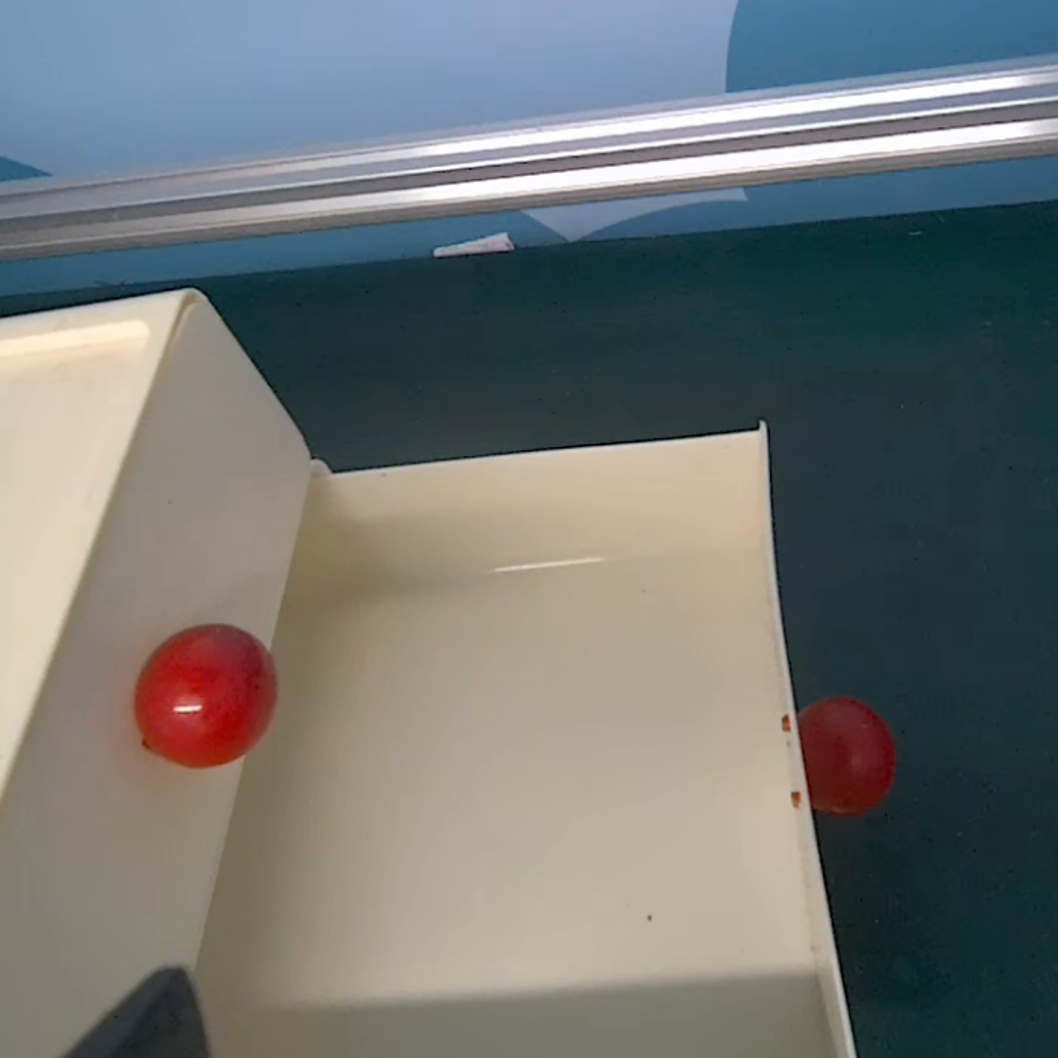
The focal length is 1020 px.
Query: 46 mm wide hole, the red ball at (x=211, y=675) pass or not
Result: Yes.
